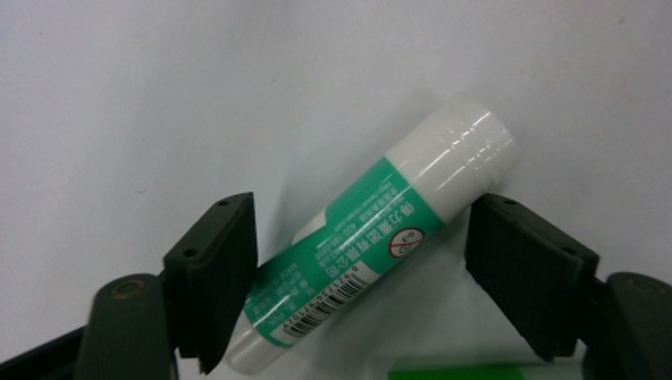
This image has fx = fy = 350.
Query: How long would a straight line from the green-and-white glue stick at 381,238 to pixel 152,315 be? Roughly is fine.
Result: 0.05 m
Query: Estimate the distance between the camera and the green-and-white glue stick at 381,238. Roughly is fine.
Result: 0.09 m
Query: I'd like to know the distance between pixel 259,355 and pixel 210,182. Roughly is fine.
Result: 0.06 m
